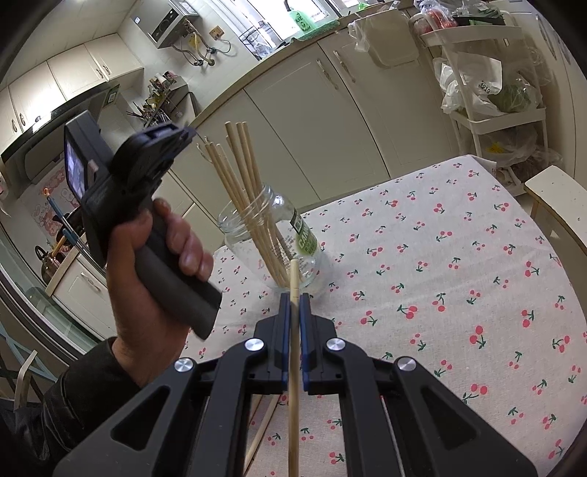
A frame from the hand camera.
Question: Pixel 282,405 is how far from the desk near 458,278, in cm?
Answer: 19.2

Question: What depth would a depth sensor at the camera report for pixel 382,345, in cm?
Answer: 16.2

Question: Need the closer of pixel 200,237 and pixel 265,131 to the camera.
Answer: pixel 265,131

